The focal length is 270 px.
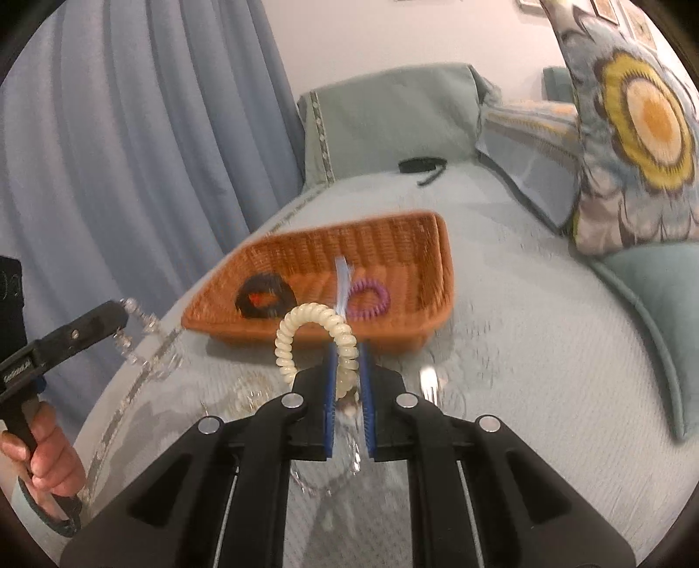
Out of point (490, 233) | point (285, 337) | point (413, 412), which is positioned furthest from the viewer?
point (490, 233)

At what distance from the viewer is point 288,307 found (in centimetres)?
26.5

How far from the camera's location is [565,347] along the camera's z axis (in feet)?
0.604

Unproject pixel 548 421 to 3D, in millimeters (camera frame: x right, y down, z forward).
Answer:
(148, 103, 138)

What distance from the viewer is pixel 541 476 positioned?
4.2cm

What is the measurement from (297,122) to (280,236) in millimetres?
1075

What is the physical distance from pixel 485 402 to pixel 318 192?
933 millimetres

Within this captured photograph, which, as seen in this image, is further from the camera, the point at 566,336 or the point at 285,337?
the point at 566,336

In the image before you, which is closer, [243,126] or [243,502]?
[243,502]

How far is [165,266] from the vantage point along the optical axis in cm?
54.5

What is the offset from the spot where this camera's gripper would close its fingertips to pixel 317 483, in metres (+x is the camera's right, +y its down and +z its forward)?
(-0.023, 0.104, 0.022)

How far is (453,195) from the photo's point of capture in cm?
56.4

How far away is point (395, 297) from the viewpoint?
0.922ft

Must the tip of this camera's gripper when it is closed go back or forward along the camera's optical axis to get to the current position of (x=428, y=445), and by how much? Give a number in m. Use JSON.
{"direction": "back", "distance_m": 0.071}

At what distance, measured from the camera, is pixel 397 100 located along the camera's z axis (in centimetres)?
90.3

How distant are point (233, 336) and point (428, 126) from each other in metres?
1.048

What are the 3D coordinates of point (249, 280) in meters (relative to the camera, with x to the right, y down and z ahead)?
(-0.100, -0.003, 0.259)

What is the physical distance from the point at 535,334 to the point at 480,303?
0.070 meters

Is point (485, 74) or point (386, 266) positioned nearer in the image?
point (386, 266)

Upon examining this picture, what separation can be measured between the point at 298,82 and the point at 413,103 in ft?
2.001

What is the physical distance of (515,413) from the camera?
6.07 inches

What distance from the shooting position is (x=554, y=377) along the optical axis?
16.6 centimetres

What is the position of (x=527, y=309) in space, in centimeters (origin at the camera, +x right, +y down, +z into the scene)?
(18.5, 2.7, 23.4)

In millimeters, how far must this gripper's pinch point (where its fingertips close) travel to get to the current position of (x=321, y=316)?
25

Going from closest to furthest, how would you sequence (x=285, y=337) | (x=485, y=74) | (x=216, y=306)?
(x=285, y=337) → (x=216, y=306) → (x=485, y=74)

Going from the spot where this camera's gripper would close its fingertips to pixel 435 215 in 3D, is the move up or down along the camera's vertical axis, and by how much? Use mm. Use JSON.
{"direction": "up", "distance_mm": 115}

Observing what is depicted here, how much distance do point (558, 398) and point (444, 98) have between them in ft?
3.625
